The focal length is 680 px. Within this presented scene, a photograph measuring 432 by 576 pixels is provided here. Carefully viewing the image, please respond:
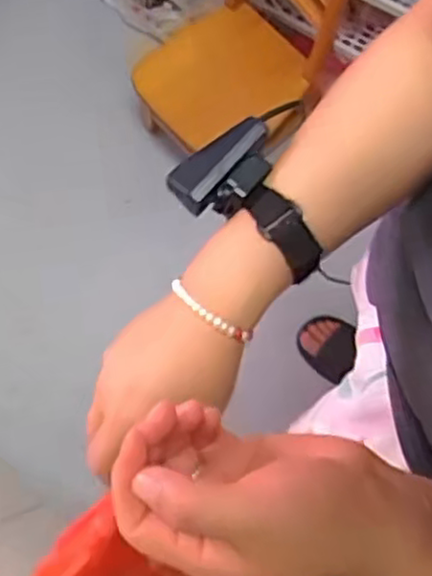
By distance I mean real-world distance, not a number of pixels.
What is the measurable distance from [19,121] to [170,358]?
1.667 meters

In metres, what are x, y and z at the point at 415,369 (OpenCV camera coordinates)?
(0.128, 0.049, 0.454)

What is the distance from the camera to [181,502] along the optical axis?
0.311m

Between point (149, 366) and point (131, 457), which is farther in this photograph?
point (149, 366)

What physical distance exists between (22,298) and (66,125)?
537 millimetres

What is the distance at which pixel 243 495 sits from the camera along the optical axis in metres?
0.316

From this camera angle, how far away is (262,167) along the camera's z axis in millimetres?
417

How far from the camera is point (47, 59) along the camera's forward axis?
1858 millimetres

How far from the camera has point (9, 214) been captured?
6.584ft

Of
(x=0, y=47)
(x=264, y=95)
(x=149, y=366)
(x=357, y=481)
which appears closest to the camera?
(x=357, y=481)

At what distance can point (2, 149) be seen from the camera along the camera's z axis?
1.924m

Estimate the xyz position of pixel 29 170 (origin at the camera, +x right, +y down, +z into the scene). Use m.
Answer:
(-0.557, -0.354, 1.991)

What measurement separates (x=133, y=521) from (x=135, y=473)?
0.068ft

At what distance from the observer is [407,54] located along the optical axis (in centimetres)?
40.4

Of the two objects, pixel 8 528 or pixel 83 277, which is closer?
pixel 8 528

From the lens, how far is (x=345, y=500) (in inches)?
12.86

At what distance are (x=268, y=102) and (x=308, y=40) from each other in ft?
0.656

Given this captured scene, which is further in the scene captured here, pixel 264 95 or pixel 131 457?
pixel 264 95

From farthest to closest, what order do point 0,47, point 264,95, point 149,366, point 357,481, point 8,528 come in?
point 0,47
point 264,95
point 8,528
point 149,366
point 357,481

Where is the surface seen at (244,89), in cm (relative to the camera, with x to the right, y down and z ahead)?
(6.0, -41.7, 137.6)

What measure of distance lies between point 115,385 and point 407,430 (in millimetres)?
216

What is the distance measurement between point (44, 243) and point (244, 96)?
3.105ft

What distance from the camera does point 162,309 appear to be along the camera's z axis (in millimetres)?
435
